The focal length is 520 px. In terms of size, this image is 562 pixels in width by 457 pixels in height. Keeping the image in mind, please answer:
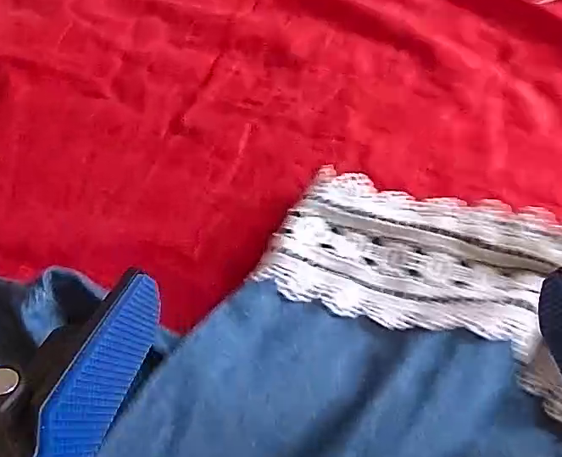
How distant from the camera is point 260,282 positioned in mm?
212

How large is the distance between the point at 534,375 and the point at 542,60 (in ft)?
0.700

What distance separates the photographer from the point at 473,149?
0.258 meters

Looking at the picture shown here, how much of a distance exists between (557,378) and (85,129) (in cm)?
27.7

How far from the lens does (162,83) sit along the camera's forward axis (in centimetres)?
31.1

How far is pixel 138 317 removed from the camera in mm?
110

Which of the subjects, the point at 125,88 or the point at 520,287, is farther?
the point at 125,88

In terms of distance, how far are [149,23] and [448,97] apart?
0.219 metres

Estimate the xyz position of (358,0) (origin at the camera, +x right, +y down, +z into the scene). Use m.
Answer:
(0.052, -0.157, 0.334)

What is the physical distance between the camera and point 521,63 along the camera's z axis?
288mm

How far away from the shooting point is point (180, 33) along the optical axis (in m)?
0.337

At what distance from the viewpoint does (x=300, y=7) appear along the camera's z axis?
342 millimetres

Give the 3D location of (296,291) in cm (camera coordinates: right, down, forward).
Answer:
(0.6, 2.5, 20.8)

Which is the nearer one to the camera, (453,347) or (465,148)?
(453,347)

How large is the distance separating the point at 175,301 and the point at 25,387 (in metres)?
0.151

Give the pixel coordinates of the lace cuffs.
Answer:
(430, 260)

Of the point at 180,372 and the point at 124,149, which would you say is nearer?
the point at 180,372

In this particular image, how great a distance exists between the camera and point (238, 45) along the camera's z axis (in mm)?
323
